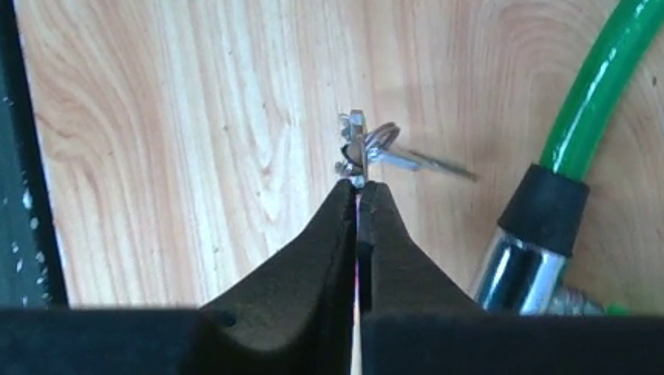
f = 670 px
Input: Please identify which of the spot at x=309, y=82 and the spot at x=535, y=301 is nearest the camera. Answer in JSON.
Output: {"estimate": "spot at x=535, y=301"}
Input: distance from camera to the spot at x=630, y=161 (inches)? A rough figure will do. Answer in JSON.
Output: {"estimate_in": 7}
Input: The spot at x=522, y=6 — depth (inches)? A rough figure will do. Answer in JSON.
Output: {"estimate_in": 7}
Input: Compute the depth of the spot at x=113, y=6 in camera coordinates. Use inches. A rough figure will do. Answer in JSON.
Output: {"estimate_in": 8}
Input: Estimate, in the real 3D scene, the distance from the spot at x=411, y=221 to the spot at x=190, y=127. Use inches. A rough figure will do. Answer in JSON.
Output: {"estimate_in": 3}
Input: Depth to the spot at x=190, y=127, please. Use inches. A rough figure will do. Answer in JSON.
Output: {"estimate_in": 8}
Input: Along the viewing direction, how far away is the spot at x=411, y=221 (inches)? A rough figure will do. Answer in JSON.
Output: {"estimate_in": 8}
